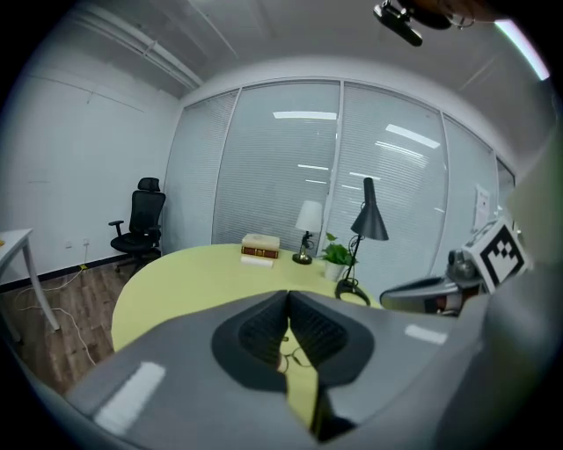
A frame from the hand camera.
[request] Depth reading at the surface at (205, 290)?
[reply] About 38.9 centimetres.
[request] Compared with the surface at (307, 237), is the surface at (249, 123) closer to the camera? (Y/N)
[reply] N.
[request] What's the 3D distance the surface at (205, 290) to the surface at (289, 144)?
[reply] Best guess: 119.2 centimetres.
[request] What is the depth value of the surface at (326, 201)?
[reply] The depth is 101.6 centimetres.
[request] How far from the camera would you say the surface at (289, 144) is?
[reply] It's roughly 106.5 centimetres from the lens.
